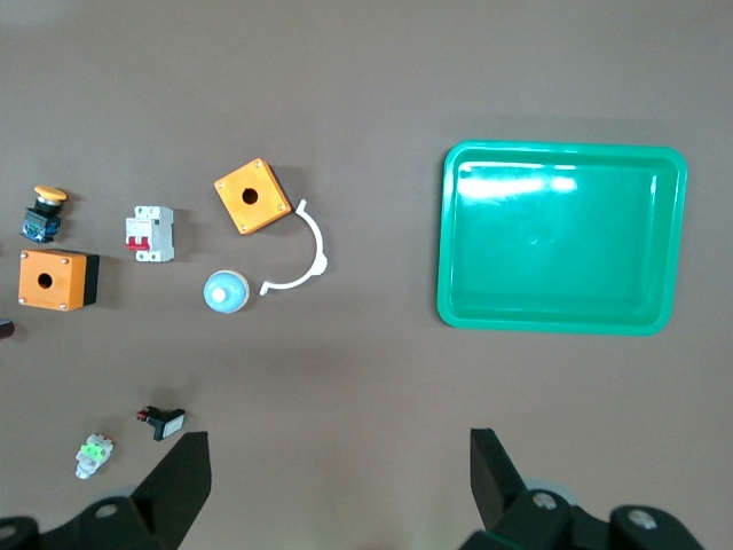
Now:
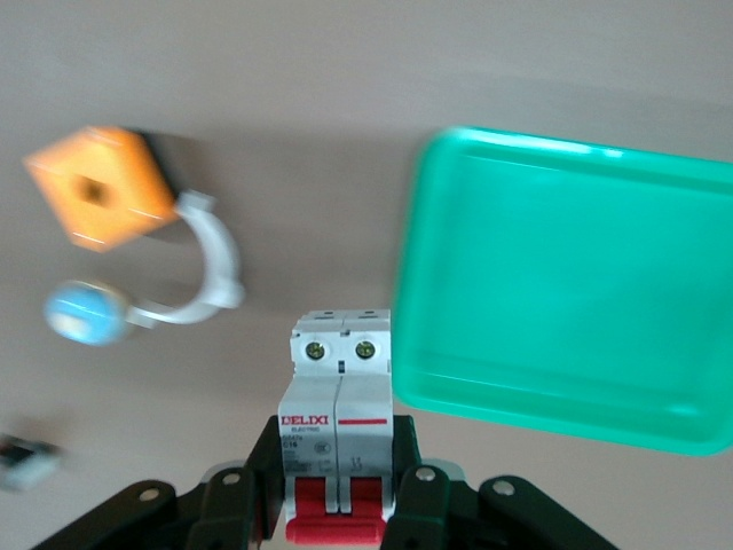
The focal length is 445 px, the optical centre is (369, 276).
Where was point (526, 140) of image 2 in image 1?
[501, 145]
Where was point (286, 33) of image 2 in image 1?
[356, 102]
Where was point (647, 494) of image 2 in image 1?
[625, 380]
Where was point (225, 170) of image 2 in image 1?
[320, 185]
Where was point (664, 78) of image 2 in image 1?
[570, 107]
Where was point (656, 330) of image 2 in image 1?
[602, 256]
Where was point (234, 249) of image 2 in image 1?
[326, 236]
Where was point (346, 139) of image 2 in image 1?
[395, 158]
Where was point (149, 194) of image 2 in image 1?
[282, 196]
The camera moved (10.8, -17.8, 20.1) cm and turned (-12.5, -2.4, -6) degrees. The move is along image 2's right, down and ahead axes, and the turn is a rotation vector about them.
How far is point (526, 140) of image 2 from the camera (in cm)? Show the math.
In image 1: (501, 145)
Lens distortion: small
Corrected for the turn = (501, 145) rotated by (12.5, 2.4, 6) degrees = (555, 45)
Shift in y = 45 - 140 = -95 px
Pixels from centre = 45 - 276 = -231 px
Depth = (focal length × move down - pixels from centre × move ahead) / shift = (445 × (-17.8) - (-231) × 20.1) / (-95) = (-7921 - (-4643.1)) / (-95) = -3277.9 / (-95) = 34.5 cm
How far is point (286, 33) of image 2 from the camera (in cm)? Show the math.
In image 1: (356, 102)
Lens distortion: small
Corrected for the turn = (356, 102) rotated by (12.5, 2.4, 6) degrees = (400, -22)
Shift in x = 400 - 286 = 114 px
Pixels from centre = 400 - 369 = 31 px
Depth = (focal length × move right - pixels from centre × move ahead) / shift = (445 × 10.8 - 31 × 20.1) / 114 = (4806 - 623.1) / 114 = 4182.9 / 114 = 36.7 cm
